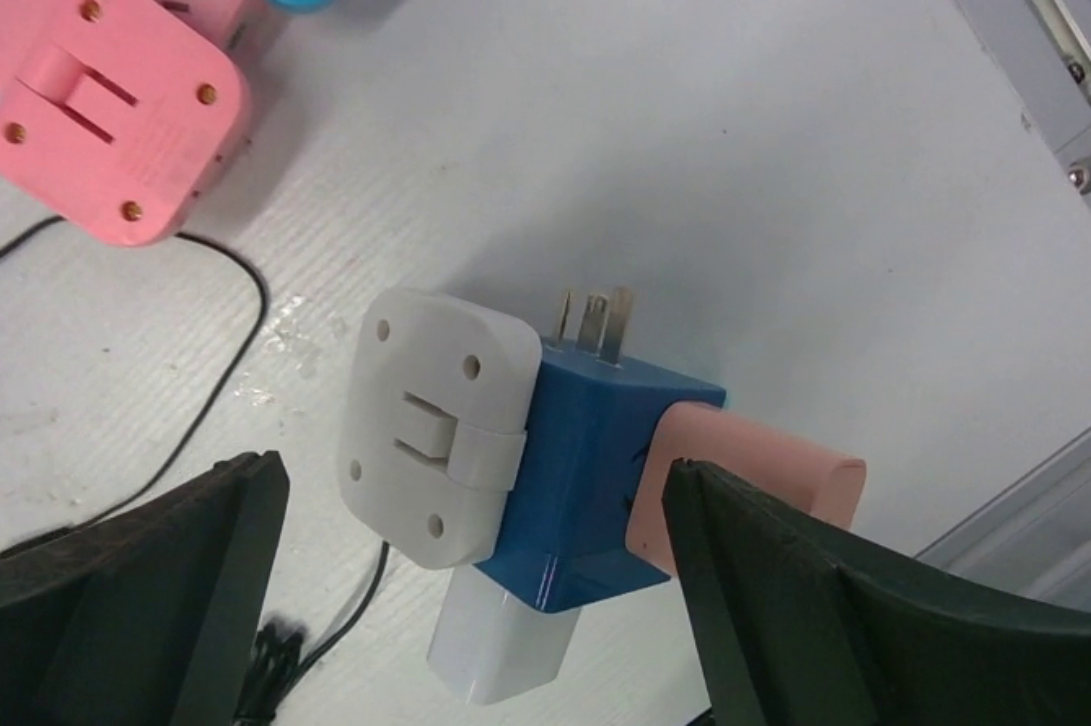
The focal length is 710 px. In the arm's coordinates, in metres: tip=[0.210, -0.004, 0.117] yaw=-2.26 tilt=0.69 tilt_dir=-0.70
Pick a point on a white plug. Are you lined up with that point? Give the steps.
White plug: at (446, 365)
Going straight down, the gripper lands at: (472, 446)
Gap right in the image: about -0.006 m
Gap up in the image: about 0.017 m
Image right, in the arm's axes = (cos(yaw), sin(yaw)) = (cos(-2.26), sin(-2.26)) = (-0.636, -0.772)
Image up, in the arm's axes = (-sin(yaw), cos(yaw)) = (0.772, -0.636)
Move = gap right * image right + gap up * image up = -0.006 * (-0.636, -0.772) + 0.017 * (0.772, -0.636) = (0.017, -0.006) m
Target = tip + move = (0.210, -0.004) + (0.017, -0.006) = (0.227, -0.010) m
Distance to move = sqrt(0.017^2 + (-0.006)^2) = 0.018 m
Lined up (within 0.02 m)? 0.018 < 0.02, so yes
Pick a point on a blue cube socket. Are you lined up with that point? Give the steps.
Blue cube socket: at (560, 564)
Going straight down, the gripper lands at: (472, 446)
Gap right in the image: about 0.020 m
Gap up in the image: about -0.028 m
Image right, in the arm's axes = (cos(yaw), sin(yaw)) = (cos(-2.26), sin(-2.26)) = (-0.636, -0.772)
Image up, in the arm's axes = (-sin(yaw), cos(yaw)) = (0.772, -0.636)
Move = gap right * image right + gap up * image up = 0.020 * (-0.636, -0.772) + (-0.028) * (0.772, -0.636) = (-0.034, 0.002) m
Target = tip + move = (0.210, -0.004) + (-0.034, 0.002) = (0.176, -0.002) m
Distance to move = sqrt((-0.034)^2 + 0.002^2) = 0.034 m
Lined up (within 0.02 m)? 0.034 >= 0.02, so no
